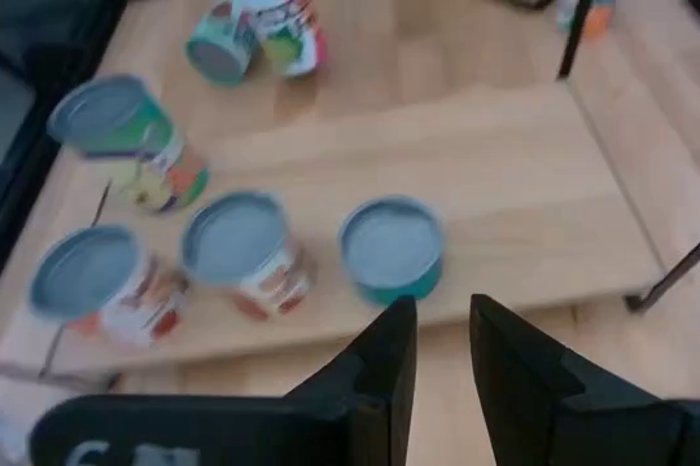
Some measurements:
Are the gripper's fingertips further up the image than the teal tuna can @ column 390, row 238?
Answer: no
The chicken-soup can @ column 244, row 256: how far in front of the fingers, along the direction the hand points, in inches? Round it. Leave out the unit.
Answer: 5
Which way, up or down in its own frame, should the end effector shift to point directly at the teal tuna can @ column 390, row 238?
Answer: down
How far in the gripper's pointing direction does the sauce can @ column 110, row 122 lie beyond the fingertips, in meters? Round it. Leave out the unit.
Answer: 0.19
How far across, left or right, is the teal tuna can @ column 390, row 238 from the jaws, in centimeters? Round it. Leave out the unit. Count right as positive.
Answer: -2
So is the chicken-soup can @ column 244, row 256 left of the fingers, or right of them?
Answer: left
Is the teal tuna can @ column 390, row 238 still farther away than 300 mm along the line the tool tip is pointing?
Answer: no
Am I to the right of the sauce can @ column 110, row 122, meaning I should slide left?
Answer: yes
